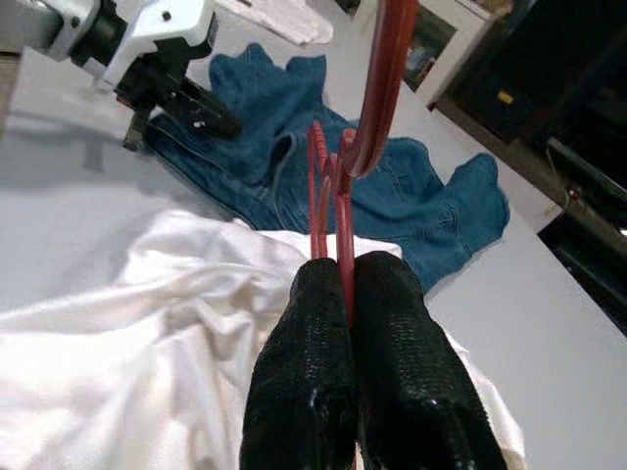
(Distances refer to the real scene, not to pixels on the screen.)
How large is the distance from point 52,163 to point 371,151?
1.014ft

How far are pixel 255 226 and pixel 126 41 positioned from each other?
0.533ft

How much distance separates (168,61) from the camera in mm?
272

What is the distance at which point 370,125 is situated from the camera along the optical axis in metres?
0.065

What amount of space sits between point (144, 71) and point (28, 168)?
0.109 m

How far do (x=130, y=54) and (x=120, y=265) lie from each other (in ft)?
0.461

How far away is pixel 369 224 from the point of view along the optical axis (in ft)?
1.378

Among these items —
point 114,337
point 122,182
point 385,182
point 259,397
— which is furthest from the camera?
point 385,182

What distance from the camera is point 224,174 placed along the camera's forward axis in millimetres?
359

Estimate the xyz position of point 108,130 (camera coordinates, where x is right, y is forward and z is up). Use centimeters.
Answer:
(-18.1, 34.8, 8.9)

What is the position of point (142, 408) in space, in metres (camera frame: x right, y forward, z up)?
(-0.082, 0.190, -0.085)

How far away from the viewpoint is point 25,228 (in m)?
0.251

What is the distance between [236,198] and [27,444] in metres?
0.223

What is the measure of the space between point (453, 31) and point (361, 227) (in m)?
1.114

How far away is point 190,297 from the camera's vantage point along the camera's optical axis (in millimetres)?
229

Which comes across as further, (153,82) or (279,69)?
(279,69)

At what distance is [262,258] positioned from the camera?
250mm

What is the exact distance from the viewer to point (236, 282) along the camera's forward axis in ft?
0.764

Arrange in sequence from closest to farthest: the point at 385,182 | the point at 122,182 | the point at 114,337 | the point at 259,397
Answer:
the point at 259,397
the point at 114,337
the point at 122,182
the point at 385,182

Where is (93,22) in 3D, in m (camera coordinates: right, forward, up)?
(-0.141, 0.252, 0.134)

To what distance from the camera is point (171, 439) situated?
0.183 metres

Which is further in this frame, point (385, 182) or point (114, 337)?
point (385, 182)

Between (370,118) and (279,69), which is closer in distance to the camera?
(370,118)
